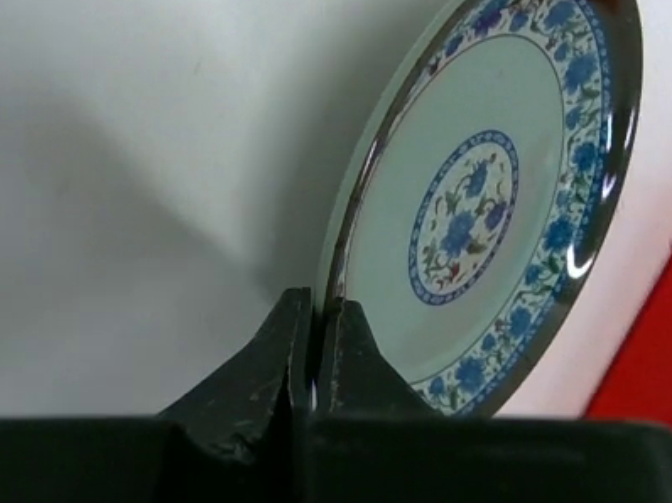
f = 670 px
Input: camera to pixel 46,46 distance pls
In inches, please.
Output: Roughly 4.8 inches.
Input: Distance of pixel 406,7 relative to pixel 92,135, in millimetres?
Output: Straight line: 91 millimetres.
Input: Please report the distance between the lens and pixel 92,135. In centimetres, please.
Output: Looks like 13.2 centimetres.
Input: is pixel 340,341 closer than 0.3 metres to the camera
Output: Yes.
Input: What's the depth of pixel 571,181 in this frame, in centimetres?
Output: Its depth is about 21.9 centimetres.
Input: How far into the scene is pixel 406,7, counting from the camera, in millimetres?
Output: 176 millimetres, roughly.
